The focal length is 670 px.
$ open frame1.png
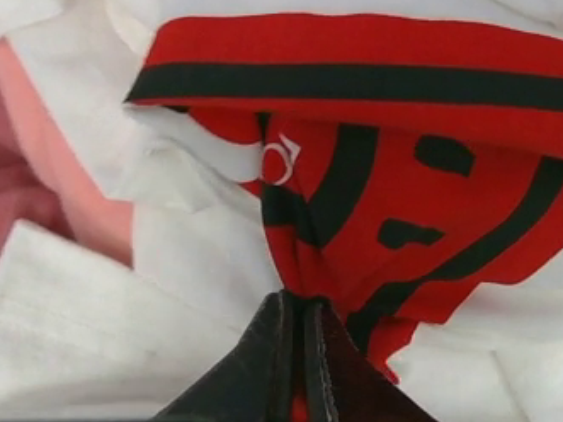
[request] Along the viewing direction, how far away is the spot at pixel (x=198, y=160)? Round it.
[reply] 6 inches
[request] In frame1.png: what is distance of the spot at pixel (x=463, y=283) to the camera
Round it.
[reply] 6 inches
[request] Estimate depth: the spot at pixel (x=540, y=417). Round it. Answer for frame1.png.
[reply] 6 inches
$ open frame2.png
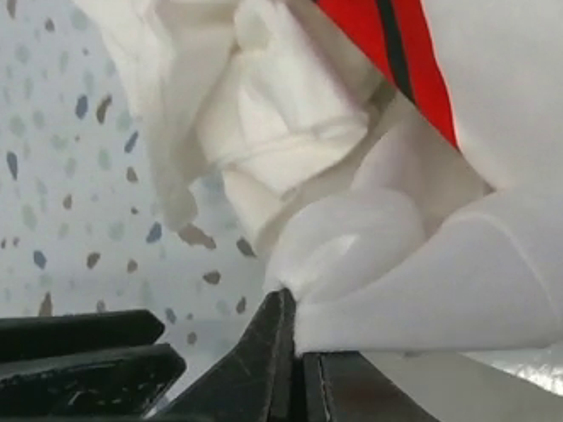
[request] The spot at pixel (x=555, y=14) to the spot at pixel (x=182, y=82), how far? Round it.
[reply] 6 inches
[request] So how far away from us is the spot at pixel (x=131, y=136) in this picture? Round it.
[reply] 16 inches
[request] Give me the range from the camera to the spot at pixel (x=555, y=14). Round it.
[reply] 7 inches
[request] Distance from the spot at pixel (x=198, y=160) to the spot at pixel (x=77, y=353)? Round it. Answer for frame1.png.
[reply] 2 inches
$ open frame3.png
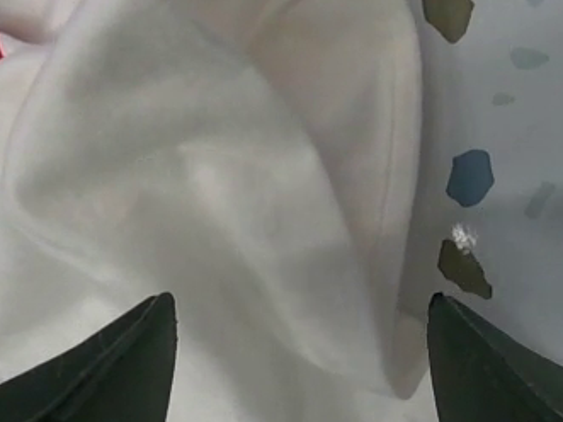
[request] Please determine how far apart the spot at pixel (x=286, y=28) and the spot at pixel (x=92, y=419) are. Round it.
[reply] 4 inches
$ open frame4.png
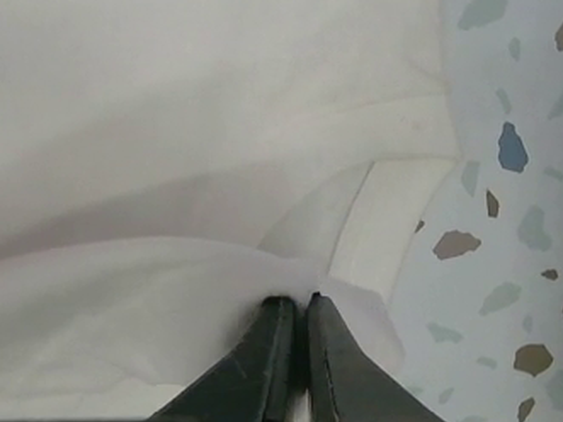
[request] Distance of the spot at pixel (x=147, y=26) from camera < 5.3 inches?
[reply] no
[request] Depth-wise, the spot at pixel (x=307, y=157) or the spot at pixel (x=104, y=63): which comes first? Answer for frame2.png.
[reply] the spot at pixel (x=307, y=157)
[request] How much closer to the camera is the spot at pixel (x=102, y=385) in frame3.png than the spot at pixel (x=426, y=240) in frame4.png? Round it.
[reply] 7 inches
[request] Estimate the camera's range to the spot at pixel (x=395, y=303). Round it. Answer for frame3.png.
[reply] 7 inches
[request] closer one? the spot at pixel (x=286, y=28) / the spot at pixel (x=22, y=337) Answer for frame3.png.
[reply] the spot at pixel (x=286, y=28)
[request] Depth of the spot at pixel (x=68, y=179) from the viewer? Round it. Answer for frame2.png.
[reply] 18 inches
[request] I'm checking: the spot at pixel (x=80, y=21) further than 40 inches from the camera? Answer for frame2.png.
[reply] no
